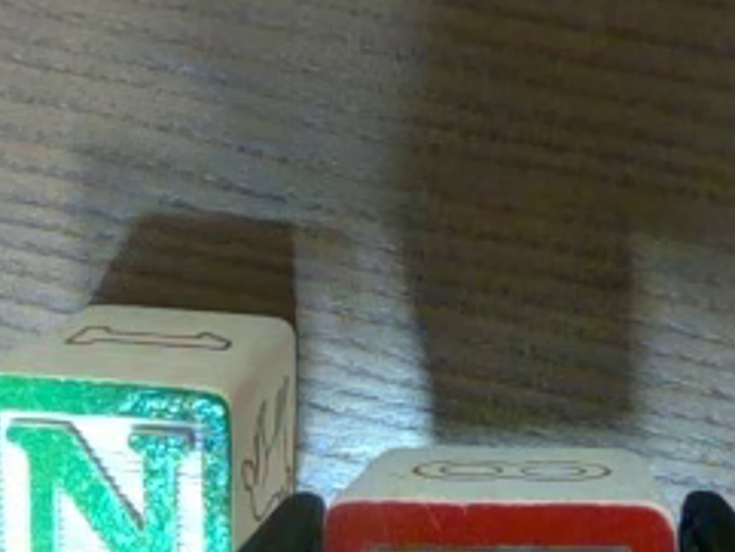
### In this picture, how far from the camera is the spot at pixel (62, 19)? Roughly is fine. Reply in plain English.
I'd say 0.13m.

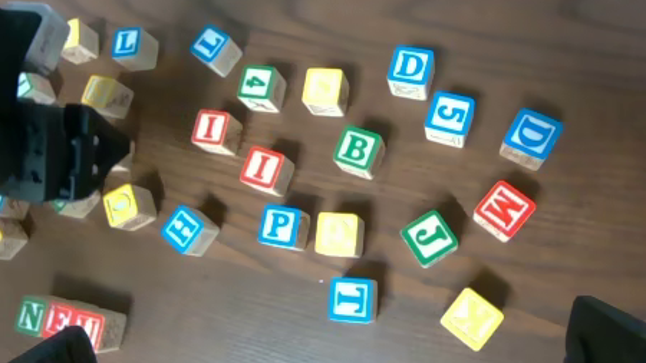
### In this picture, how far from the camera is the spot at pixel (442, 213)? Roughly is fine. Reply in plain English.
I'd say 0.36m.

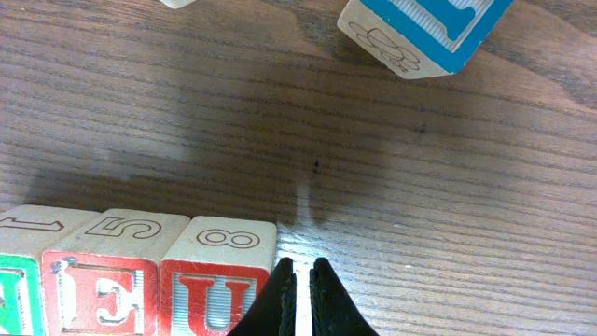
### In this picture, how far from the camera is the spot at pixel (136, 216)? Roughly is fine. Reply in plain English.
I'd say 0.10m.

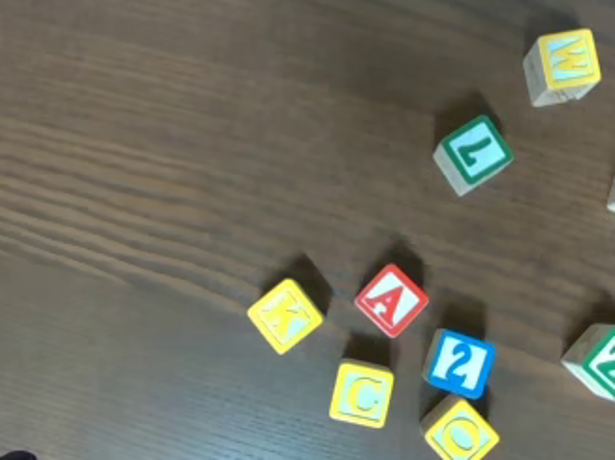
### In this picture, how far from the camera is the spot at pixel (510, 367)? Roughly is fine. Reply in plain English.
I'd say 0.34m.

